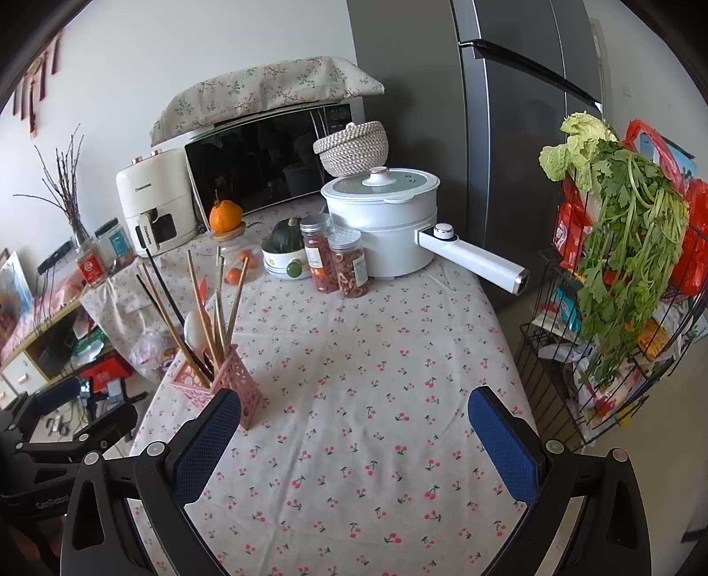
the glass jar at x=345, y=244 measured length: 13.0 cm.
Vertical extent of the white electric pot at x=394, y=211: 19.0 cm.
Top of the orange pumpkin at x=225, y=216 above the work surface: 20.2 cm.
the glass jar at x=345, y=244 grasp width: 5.3 cm.
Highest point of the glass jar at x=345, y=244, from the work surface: 12.2 cm.
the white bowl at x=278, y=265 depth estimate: 54.8 cm.
